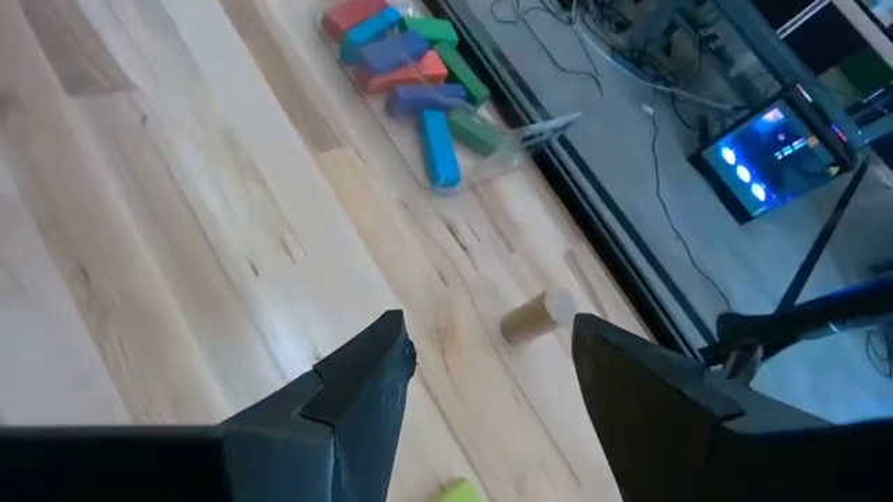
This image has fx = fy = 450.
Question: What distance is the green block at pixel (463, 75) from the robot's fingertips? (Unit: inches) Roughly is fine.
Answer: 16 inches from the fingertips.

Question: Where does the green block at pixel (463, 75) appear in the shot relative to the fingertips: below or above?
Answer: The green block at pixel (463, 75) appears above the fingertips in the shot.

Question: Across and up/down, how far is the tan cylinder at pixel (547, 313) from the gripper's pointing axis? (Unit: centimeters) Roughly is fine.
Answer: Shift 6 centimeters right and 10 centimeters down.

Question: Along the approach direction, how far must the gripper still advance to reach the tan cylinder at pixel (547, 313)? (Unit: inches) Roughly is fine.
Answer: Around 8 inches to go.

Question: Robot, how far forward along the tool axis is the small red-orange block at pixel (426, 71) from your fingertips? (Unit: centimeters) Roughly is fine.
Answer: 38 centimeters or so.

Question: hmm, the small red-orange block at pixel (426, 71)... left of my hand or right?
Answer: Left, as far as I can tell.

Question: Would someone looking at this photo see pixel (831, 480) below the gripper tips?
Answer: Yes.

